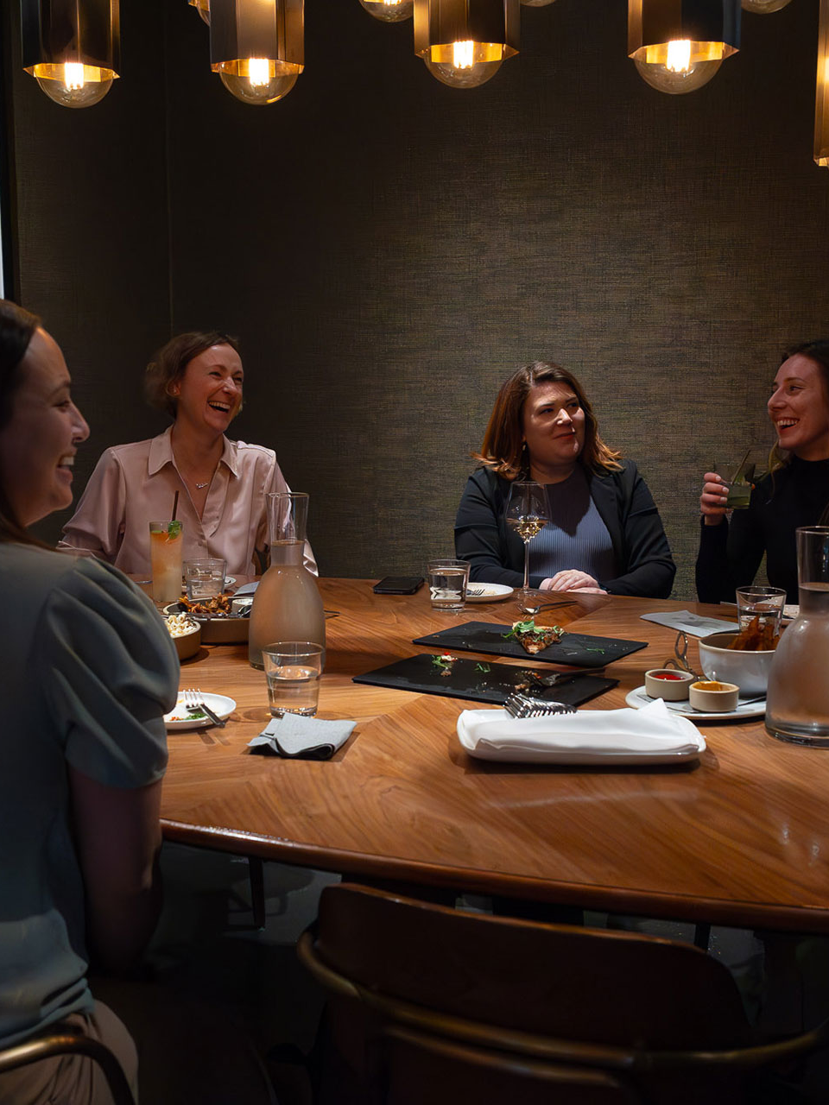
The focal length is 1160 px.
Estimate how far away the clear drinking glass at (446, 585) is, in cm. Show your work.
Edges: (448, 558), (448, 610)
True span ≈ 12.4 cm
Apparent span = 610 − 558 = 52 px
Depth = focal length × true span ÷ apparent span = 1160 × 12.4 ÷ 52 = 276.6 cm
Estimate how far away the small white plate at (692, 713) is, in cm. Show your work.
Edges: (625, 700), (765, 710)
True span ≈ 22.5 cm
Apparent span = √((765 − 625)² + (710 − 700)²) = 140 px
Depth = focal length × true span ÷ apparent span = 1160 × 22.5 ÷ 140 = 186.4 cm
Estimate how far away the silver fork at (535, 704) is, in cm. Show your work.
Edges: (504, 707), (575, 707)
True span ≈ 11.0 cm
Apparent span = 575 − 504 = 71 px
Depth = focal length × true span ÷ apparent span = 1160 × 11.0 ÷ 71 = 179.7 cm
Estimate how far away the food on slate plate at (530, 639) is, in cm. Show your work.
Edges: (508, 630), (559, 642)
True span ≈ 10.2 cm
Apparent span = √((559 − 508)² + (642 − 630)²) = 52 px
Depth = focal length × true span ÷ apparent span = 1160 × 10.2 ÷ 52 = 227.5 cm
